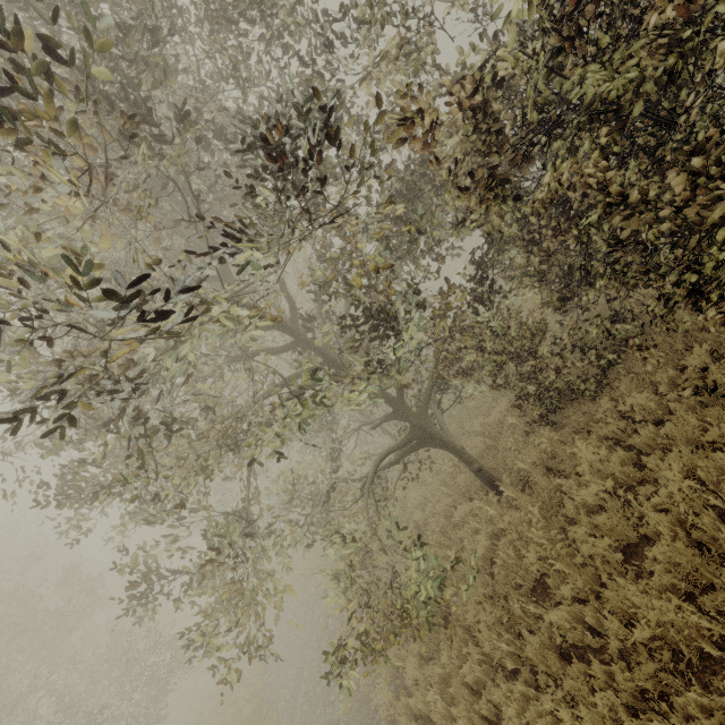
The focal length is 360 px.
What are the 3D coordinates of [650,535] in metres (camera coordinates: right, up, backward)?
(3.61, -2.17, -4.54)

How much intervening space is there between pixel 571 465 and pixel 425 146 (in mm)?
6010

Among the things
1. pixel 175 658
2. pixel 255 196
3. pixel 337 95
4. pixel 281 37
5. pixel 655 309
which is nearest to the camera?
pixel 337 95

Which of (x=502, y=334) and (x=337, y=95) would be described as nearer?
(x=337, y=95)

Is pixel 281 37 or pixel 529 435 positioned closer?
pixel 281 37

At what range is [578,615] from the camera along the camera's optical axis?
4.64 meters

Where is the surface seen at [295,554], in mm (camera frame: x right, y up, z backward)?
(-3202, -9121, -17219)

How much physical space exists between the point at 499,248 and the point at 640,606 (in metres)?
5.55

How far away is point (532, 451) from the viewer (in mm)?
6973

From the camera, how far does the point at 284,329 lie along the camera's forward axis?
22.0 feet

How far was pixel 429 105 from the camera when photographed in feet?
8.54

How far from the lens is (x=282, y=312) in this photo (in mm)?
3926

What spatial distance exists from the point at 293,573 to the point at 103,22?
19.1 metres

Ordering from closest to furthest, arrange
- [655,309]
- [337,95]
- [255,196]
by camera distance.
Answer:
[337,95]
[255,196]
[655,309]

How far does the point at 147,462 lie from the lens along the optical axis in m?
3.69

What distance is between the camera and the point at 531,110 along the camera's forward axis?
2.81m

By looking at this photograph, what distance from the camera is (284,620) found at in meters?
14.4

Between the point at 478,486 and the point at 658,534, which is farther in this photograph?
the point at 478,486

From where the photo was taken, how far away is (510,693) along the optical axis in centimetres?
459

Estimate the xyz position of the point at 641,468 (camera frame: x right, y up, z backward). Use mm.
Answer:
(4192, -1590, -5441)

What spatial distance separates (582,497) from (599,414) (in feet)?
6.03

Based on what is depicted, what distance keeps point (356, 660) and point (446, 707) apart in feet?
5.60
